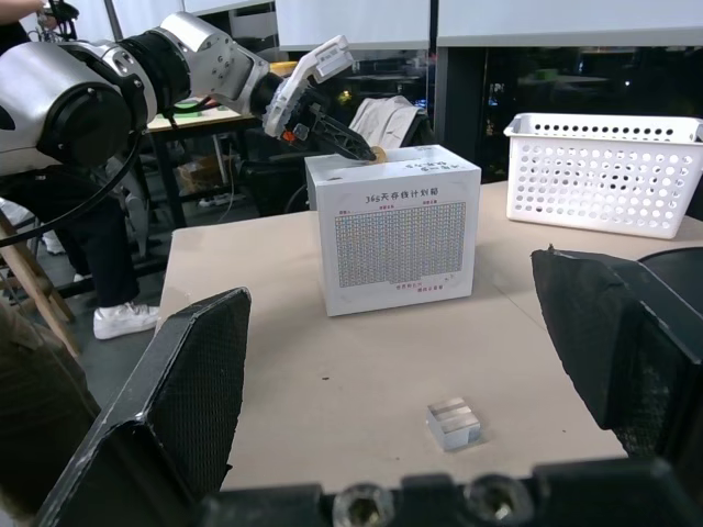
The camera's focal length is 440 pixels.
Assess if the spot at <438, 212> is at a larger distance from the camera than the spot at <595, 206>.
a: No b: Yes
a
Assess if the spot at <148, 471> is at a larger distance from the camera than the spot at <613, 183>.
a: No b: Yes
a
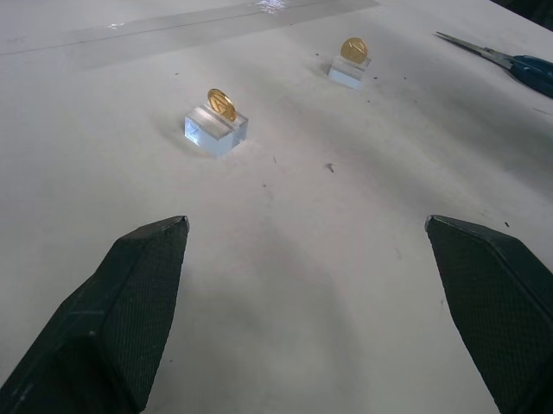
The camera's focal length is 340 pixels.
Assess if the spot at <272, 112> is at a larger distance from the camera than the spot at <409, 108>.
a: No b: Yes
a
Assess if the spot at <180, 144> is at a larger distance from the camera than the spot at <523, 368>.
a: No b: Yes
b
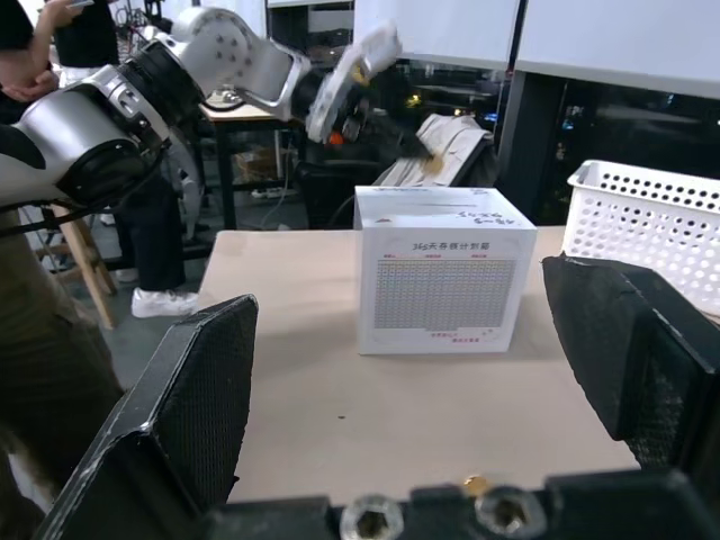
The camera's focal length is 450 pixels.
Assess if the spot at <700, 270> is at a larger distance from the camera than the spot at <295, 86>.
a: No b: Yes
b
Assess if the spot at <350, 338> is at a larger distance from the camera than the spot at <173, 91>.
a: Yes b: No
a
